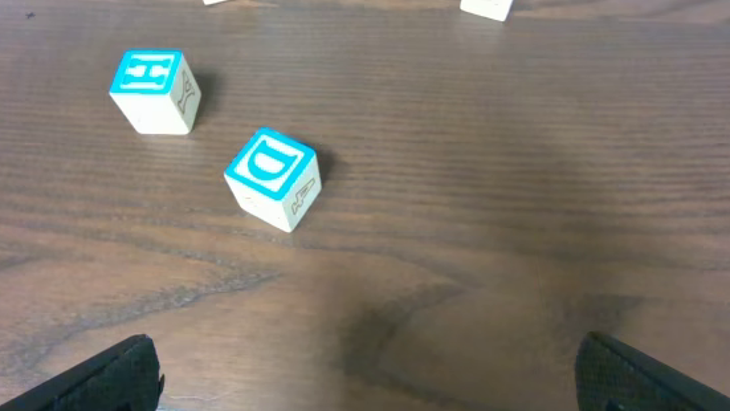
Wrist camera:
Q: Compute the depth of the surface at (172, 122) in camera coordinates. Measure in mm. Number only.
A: 217
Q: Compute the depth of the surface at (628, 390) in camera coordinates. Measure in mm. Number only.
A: 75
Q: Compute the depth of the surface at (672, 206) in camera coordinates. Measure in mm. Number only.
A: 202
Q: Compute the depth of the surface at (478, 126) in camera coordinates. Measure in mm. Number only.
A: 226
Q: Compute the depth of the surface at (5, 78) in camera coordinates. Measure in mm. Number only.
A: 247
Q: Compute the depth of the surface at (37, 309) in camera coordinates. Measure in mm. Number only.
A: 182
